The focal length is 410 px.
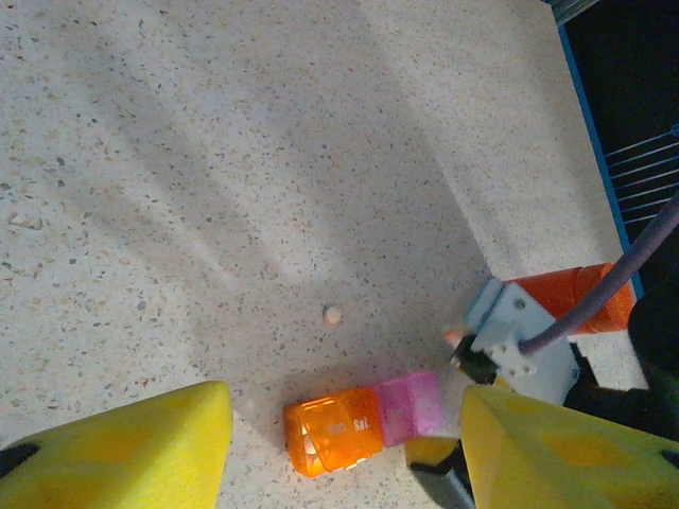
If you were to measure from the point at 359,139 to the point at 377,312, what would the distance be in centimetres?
14.0

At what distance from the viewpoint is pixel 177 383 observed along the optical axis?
219mm

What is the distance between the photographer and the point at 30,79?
0.21 m

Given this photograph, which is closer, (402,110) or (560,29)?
(402,110)

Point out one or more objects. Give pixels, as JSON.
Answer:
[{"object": "orange bottle", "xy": [573, 298]}]

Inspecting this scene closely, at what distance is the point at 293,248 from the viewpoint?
0.28 m

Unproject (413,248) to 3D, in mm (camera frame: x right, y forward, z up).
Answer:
(62, 345, 4)

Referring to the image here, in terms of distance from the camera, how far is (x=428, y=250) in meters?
0.35

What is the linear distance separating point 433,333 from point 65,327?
0.831ft

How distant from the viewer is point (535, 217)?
47.1cm

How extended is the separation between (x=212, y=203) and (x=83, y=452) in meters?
0.20

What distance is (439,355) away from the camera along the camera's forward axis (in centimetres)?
33.7

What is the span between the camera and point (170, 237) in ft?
0.77

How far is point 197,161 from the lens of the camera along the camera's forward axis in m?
0.25

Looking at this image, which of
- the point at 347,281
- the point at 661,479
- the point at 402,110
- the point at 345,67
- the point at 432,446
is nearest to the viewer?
the point at 661,479

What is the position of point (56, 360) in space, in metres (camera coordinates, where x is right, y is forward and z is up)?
(-0.132, 0.191, -0.050)

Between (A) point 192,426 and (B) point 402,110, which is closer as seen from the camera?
(A) point 192,426

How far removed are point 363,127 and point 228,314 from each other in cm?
19.1
